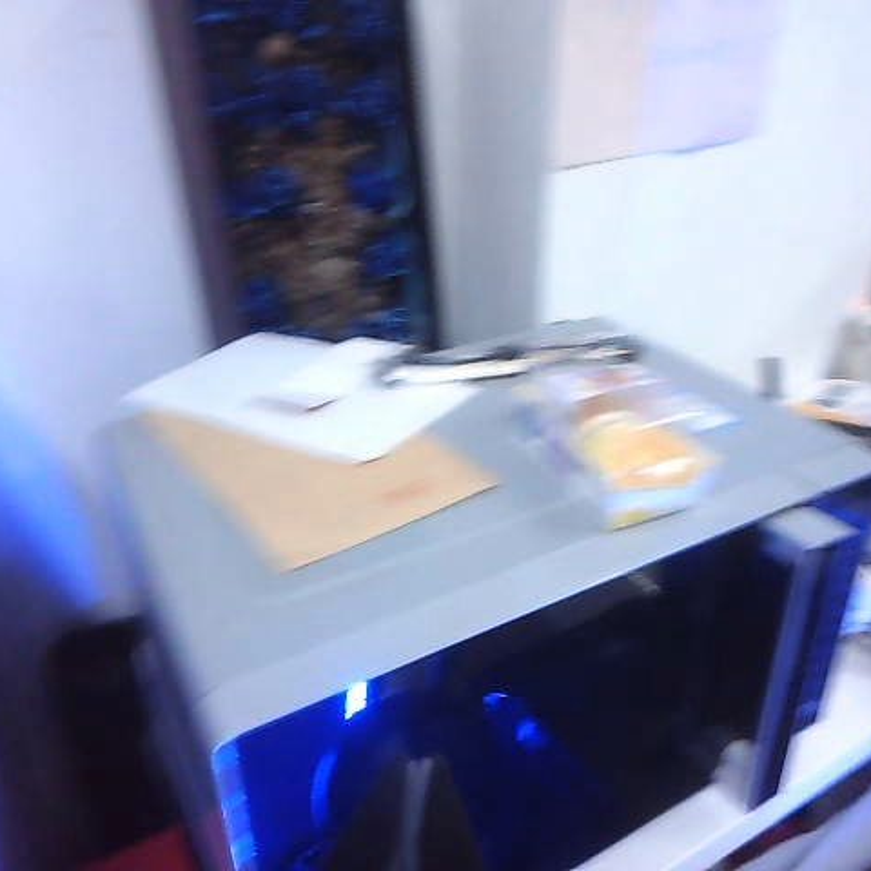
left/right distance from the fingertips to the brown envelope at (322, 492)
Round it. left 10 cm
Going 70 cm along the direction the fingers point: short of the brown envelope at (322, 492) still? no
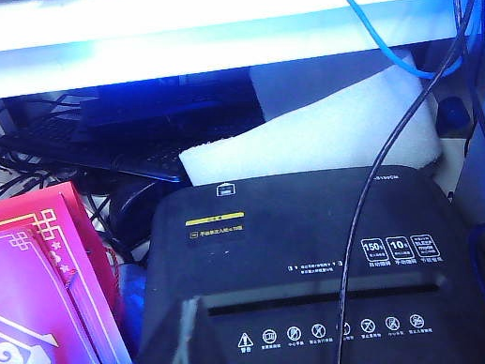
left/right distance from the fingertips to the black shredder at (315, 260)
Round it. right 9 cm
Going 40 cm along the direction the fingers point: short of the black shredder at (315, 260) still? no
